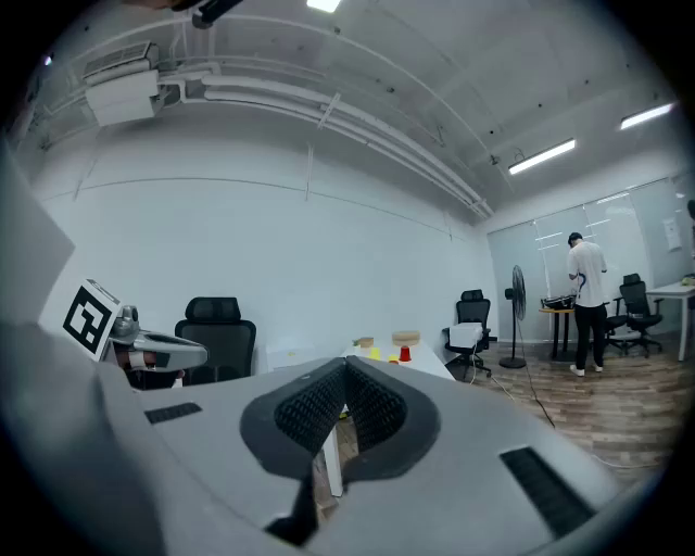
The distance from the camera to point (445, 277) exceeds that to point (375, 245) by 59 cm.
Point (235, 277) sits 109 cm from the camera.
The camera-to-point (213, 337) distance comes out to 82 cm.
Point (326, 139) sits 173 cm from the camera.
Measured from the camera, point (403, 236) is 202 cm away.
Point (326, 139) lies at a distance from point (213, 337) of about 238 cm.
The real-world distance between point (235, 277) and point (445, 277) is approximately 270 cm.
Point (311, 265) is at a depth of 139 cm.
